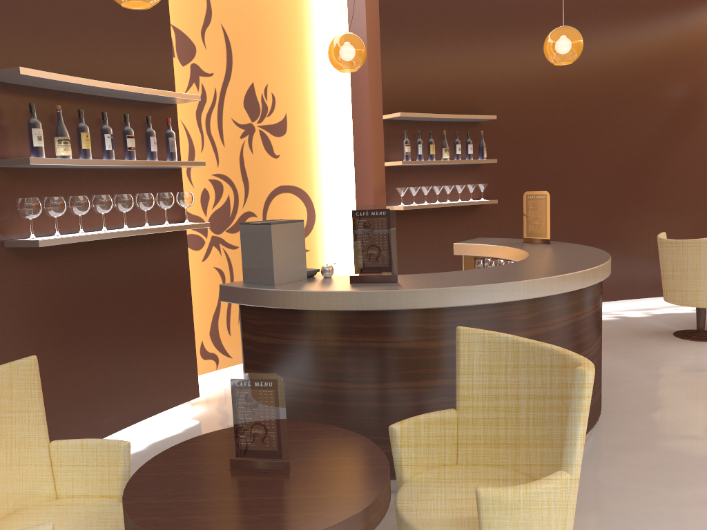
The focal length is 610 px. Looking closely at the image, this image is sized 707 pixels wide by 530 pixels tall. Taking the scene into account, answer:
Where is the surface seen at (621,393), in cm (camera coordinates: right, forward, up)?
(199, 455, -96)

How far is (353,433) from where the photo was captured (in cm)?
234

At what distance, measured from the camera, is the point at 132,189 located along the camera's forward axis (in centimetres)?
404

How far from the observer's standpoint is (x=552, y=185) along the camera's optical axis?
7.01m

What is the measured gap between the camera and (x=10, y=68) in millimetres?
3064

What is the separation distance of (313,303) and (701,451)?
244cm

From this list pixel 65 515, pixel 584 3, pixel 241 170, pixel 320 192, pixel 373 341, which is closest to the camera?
pixel 65 515

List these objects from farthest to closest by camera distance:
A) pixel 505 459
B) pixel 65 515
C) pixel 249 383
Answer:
pixel 505 459 → pixel 65 515 → pixel 249 383

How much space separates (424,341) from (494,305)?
0.41m

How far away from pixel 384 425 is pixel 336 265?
11.6 ft

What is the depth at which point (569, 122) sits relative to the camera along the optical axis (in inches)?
275

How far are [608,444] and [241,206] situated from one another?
3.64 meters

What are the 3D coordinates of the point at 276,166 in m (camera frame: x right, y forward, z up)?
(-0.75, 5.94, 0.96)

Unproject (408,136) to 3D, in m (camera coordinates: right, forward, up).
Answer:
(0.54, 6.07, 1.27)

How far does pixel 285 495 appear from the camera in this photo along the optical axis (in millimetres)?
1887

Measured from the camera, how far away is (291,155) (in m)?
6.06

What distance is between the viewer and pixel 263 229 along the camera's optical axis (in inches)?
131

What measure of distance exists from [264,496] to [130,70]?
3129 mm

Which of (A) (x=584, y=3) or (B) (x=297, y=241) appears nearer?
(B) (x=297, y=241)

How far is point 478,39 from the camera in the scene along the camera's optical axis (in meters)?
6.43

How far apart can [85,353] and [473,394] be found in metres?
2.47

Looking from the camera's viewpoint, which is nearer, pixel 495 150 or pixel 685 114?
pixel 495 150

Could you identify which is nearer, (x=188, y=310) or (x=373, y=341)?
(x=373, y=341)
